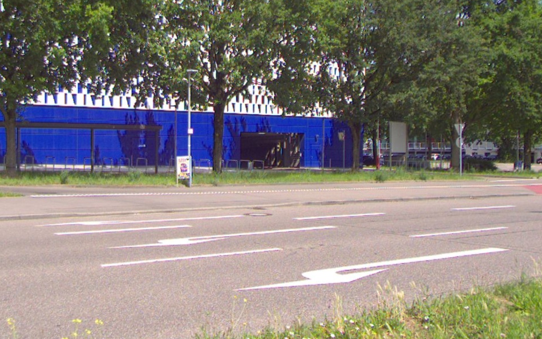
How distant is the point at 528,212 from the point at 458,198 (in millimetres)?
5209

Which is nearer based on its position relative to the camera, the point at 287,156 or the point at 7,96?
the point at 7,96

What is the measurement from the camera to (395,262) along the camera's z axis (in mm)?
7660

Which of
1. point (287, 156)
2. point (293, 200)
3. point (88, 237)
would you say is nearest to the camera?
point (88, 237)

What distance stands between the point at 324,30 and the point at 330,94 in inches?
238

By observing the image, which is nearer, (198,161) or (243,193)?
(243,193)

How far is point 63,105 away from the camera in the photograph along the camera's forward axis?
3676 centimetres

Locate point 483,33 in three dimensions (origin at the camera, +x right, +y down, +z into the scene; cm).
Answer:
(1447, -917, 4229)

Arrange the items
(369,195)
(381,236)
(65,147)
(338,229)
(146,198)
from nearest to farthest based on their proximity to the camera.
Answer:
(381,236), (338,229), (146,198), (369,195), (65,147)

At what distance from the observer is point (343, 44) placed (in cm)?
3337

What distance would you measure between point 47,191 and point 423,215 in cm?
1146

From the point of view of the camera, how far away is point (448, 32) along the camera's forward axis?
34.1 meters

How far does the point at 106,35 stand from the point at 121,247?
14.8 meters

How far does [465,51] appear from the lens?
37463 mm

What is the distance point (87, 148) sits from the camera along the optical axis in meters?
38.1

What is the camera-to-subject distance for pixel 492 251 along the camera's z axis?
29.2 ft

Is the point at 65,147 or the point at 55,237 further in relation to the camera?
the point at 65,147

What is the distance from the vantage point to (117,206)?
49.7 ft

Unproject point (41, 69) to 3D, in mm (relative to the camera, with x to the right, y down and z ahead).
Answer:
(-10292, -4318, 23837)

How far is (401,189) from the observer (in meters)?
23.7

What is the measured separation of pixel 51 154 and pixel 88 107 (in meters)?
4.25

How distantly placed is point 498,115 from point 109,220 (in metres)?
42.3

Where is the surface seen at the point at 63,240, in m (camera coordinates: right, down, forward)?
(-3.39, 1.14, 8.83)
